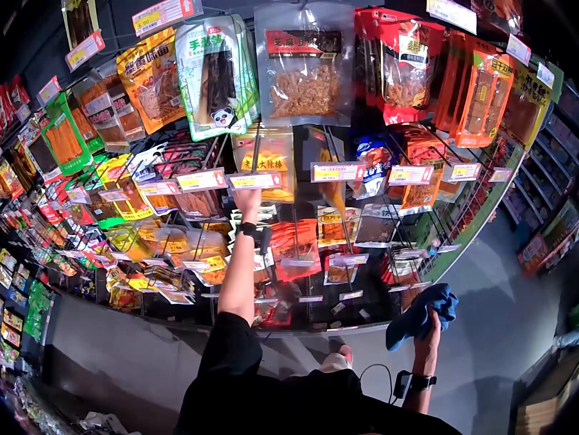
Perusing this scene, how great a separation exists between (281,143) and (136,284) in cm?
116.5

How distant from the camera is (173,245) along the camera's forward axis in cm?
81.9

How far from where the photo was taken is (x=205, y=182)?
393 millimetres

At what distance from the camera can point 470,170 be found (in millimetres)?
383

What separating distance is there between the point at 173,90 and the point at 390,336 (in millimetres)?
872

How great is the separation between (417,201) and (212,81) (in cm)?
62.7

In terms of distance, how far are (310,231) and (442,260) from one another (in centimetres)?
70.5

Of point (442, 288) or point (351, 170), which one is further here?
point (442, 288)

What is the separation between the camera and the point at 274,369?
4.589 ft

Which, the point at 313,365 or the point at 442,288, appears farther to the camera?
the point at 313,365

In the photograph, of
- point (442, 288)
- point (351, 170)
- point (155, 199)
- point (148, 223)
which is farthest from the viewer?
point (148, 223)

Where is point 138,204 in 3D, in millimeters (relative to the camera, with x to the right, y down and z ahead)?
(-551, -44, 677)

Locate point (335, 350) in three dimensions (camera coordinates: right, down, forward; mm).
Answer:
(346, 977, 1410)

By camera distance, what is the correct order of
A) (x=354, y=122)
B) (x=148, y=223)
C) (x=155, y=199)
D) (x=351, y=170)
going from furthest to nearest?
(x=148, y=223) → (x=155, y=199) → (x=354, y=122) → (x=351, y=170)

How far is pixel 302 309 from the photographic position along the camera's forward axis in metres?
1.35

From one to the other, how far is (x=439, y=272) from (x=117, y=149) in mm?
1410

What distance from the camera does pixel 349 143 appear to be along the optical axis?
57.2cm

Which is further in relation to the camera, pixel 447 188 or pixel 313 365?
pixel 313 365

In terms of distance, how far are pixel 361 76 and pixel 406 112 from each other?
0.16 meters

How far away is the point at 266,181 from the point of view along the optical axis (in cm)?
40.4

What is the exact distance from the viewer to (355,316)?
4.466ft

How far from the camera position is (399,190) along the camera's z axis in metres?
0.64

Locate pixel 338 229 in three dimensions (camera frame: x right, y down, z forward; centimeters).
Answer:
(20.1, 4.9, 90.3)
